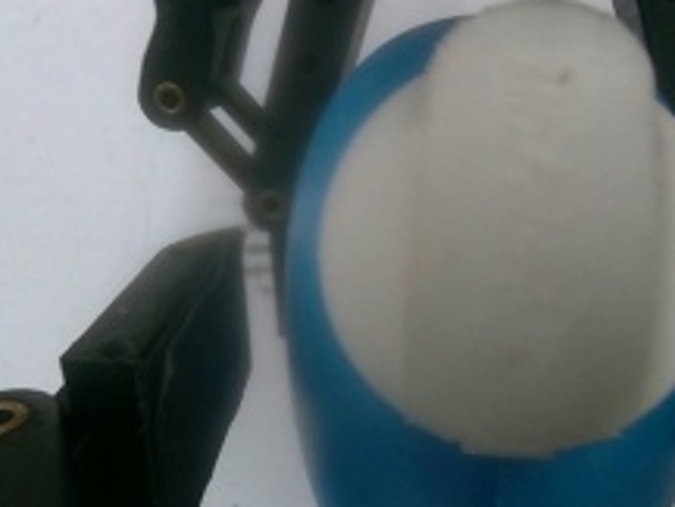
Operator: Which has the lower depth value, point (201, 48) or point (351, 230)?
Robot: Point (351, 230) is closer to the camera.
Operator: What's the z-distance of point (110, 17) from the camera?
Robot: It's 384 mm away.
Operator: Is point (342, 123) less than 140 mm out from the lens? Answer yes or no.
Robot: Yes.
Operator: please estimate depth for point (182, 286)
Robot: 87 mm or so.
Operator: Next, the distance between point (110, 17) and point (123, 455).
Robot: Straight line: 361 mm.
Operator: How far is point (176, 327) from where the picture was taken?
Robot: The camera is 79 mm from point (176, 327).
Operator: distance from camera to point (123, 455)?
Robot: Estimated at 74 mm.
